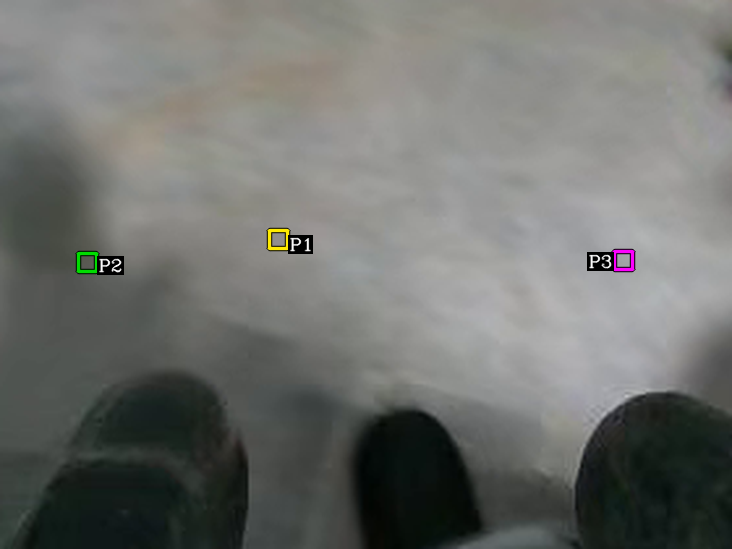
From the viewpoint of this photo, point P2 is 63.7 centimeters away.
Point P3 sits 64.4 centimeters from the camera.
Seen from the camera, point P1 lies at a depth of 64.1 centimeters.
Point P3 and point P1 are 20.7 centimeters apart.
